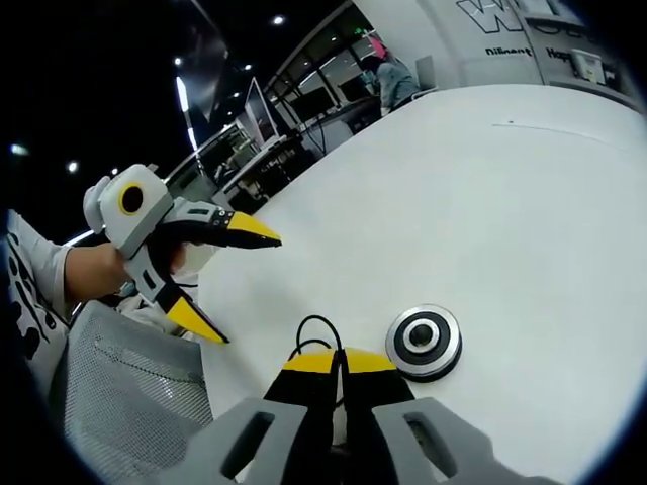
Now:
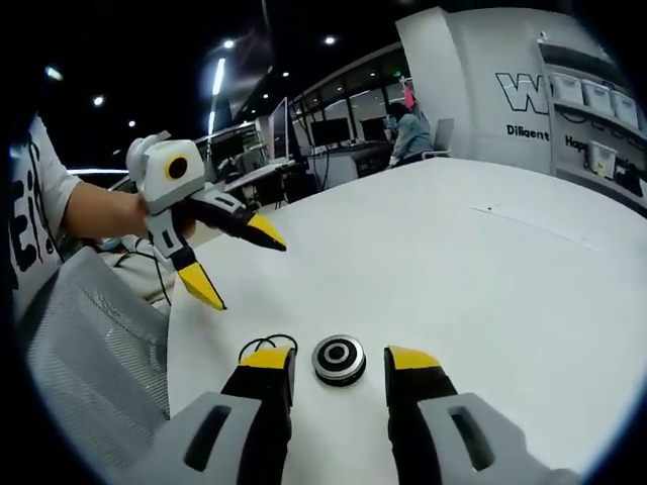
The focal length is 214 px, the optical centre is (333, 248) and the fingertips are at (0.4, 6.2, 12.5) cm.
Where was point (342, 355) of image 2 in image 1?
[429, 338]
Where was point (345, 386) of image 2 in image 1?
[436, 380]
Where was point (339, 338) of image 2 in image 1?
[419, 312]
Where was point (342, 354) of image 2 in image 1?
[429, 336]
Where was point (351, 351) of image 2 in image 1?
[442, 330]
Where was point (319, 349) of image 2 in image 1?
[394, 333]
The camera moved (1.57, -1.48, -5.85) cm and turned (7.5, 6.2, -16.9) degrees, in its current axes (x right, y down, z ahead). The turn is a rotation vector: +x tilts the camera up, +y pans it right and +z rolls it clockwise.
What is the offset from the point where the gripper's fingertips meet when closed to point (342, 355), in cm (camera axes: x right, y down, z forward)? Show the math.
Match in image 1: (429, 338)
Lens distortion: significant, but it mostly cancels in the depth
With the camera's turn undone = (429, 338) rotated by (-7.5, -6.2, 16.9) degrees = (374, 391)
Parallax in y = 391 − 355 = 36 px
Pixels from centre = 391 − 248 = 143 px
Depth = (focal length × move down − pixels from centre × move ahead) ÷ parallax = (214 × (-1.48) − 143 × (-5.85)) ÷ 36 = (-316.72 − (-836.55)) ÷ 36 = 519.83 ÷ 36 = 14.4 cm
Right of the camera ≈ 0.6 cm
Down from the camera ≈ 7.9 cm
Offset = (right, down, depth) − fingertips = (0.6, 7.9, 14.4) − (0.4, 6.2, 12.5) = (0.2, 1.7, 1.9) cm
Would the fingertips close on that exact spot? no
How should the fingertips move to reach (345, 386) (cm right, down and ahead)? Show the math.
Match in image 1: (436, 380)
Lens distortion: too large to triangulate
Estimated depth ≈ 14.3 cm
Right of the camera ≈ 0.9 cm
Down from the camera ≈ 10.9 cm
Offset = (right, down, depth) − fingertips = (0.9, 10.9, 14.3) − (0.4, 6.2, 12.5) = (0.5, 4.7, 1.8) cm
Would the fingertips close on that exact spot? no
